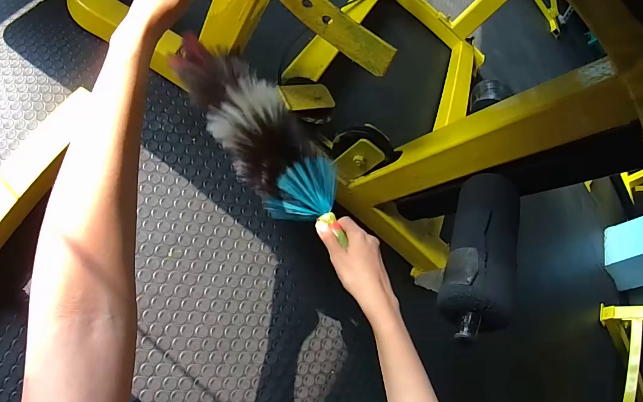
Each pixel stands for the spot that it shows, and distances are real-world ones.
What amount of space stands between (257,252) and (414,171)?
27.8 cm

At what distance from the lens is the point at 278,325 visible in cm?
56.4

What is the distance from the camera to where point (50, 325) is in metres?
0.143

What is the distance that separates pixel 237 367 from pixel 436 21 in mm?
1233

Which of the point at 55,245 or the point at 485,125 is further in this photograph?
the point at 485,125

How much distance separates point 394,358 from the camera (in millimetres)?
345

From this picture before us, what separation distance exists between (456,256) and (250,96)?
0.322 meters

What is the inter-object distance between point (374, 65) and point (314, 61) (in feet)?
1.112

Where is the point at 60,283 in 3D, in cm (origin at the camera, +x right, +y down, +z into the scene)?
(-13.0, 4.0, 15.2)

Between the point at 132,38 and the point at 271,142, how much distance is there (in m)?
0.245

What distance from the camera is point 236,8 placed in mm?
453

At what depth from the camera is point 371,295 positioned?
37.7 centimetres

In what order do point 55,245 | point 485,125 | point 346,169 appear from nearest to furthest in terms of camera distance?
1. point 55,245
2. point 485,125
3. point 346,169

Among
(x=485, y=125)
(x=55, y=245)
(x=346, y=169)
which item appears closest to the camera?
(x=55, y=245)

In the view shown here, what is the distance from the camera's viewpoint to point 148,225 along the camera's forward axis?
0.515 m

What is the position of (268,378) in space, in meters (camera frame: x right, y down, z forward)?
(-0.073, 0.269, 0.523)

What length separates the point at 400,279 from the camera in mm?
766

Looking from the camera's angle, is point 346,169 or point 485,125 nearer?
point 485,125

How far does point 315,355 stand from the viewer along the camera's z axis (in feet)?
1.895

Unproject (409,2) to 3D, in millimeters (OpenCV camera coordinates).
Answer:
(341, -691, 1159)

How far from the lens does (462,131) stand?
1.619 ft

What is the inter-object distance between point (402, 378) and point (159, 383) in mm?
332
